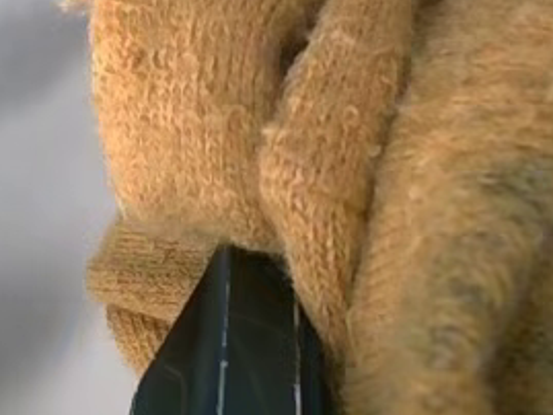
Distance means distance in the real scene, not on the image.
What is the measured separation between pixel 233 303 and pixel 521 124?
0.090 ft

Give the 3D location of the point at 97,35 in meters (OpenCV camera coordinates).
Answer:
(-0.018, -0.017, 0.079)

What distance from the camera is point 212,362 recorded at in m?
0.07

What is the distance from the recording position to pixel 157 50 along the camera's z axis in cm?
7.5

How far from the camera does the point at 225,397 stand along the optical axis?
2.48 inches

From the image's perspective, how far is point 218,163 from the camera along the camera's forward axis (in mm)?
74

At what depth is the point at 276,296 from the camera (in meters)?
0.07

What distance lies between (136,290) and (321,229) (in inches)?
1.47

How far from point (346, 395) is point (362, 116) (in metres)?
0.02

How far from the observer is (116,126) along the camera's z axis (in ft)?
0.26

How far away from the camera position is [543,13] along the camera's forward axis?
6.1 cm

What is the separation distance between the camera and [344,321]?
0.217ft

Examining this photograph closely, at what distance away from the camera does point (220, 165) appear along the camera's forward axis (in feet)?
0.24

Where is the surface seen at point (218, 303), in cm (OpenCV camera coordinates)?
(-0.5, 0.8, 7.0)

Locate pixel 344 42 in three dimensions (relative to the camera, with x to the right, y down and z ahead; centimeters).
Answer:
(0.6, -1.4, 7.0)
